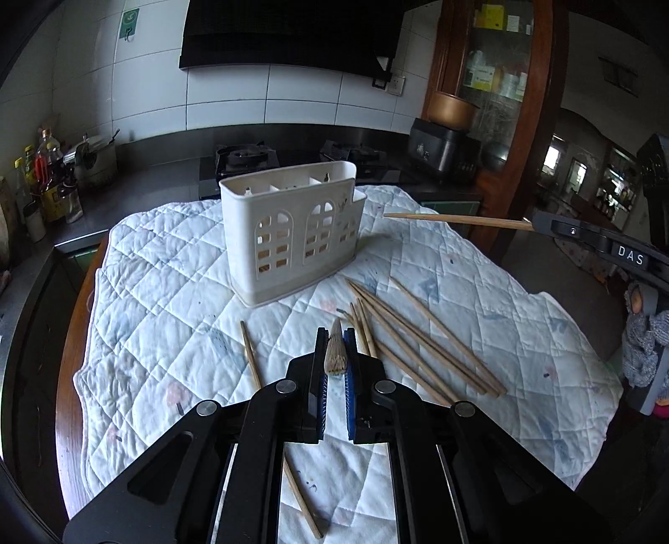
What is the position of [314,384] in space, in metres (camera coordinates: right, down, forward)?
(-0.008, 0.039, 0.083)

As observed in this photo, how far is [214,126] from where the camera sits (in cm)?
84.0

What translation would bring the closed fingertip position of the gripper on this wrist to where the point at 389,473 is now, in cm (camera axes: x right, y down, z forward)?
(4.6, 14.5, 4.2)

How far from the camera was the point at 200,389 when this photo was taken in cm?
21.0

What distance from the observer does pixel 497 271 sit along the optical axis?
0.452 meters

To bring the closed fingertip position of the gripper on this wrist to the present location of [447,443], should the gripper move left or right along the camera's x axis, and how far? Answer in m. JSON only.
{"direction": "right", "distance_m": 0.034}

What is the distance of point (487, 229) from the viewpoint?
42.23 inches

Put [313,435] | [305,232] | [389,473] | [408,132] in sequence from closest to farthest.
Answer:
1. [313,435]
2. [389,473]
3. [305,232]
4. [408,132]

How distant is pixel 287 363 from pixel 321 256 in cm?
14.7

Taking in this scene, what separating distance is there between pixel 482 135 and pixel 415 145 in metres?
0.404

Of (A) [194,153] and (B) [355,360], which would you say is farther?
(A) [194,153]

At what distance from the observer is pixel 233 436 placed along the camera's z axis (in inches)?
2.52

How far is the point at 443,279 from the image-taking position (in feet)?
1.345

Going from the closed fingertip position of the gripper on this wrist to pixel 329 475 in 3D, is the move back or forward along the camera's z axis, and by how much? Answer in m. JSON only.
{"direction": "forward", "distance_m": 0.038}

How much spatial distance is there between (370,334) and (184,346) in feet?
0.705

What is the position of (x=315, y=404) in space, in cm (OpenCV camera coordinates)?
(-0.7, 4.3, 7.5)

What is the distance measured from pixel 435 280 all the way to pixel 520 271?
2328 mm

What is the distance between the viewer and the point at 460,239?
537mm

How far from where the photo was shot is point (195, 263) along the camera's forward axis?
0.353 metres

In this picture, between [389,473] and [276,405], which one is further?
[389,473]

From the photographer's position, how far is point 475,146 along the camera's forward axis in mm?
891

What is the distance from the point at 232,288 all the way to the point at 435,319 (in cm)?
27.7

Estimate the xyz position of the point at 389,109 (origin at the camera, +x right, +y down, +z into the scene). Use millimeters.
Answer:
(268, -834, 1126)

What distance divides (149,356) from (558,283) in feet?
10.717

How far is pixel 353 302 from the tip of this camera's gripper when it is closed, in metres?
0.209

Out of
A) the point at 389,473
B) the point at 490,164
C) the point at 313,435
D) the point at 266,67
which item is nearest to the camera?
the point at 313,435

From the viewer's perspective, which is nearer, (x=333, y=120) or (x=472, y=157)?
(x=472, y=157)
